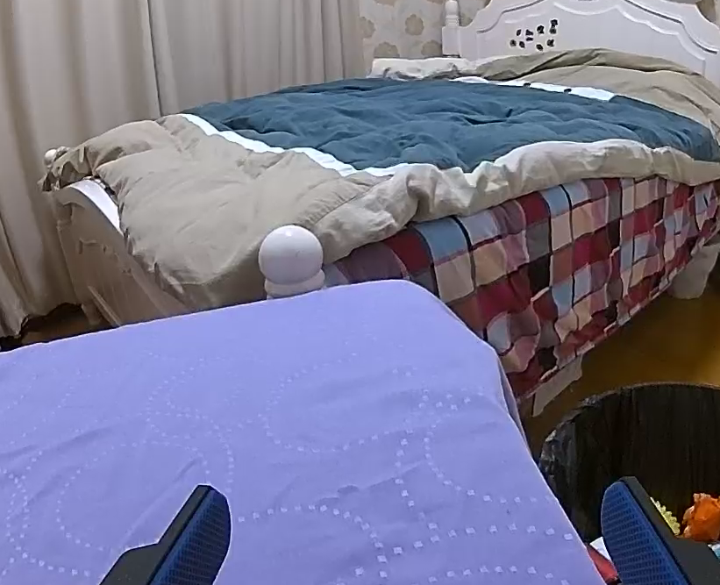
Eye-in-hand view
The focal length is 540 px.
What distance is pixel (x=117, y=114) from the camera at, in centimeters? Number only.
=> 183
Which is farther away in this picture, pixel (x=256, y=206) or pixel (x=411, y=4)?
=> pixel (x=411, y=4)
Would you say pixel (x=267, y=85) is behind pixel (x=228, y=218), depth-wise, from the camera's view? Yes or no?
=> Yes.
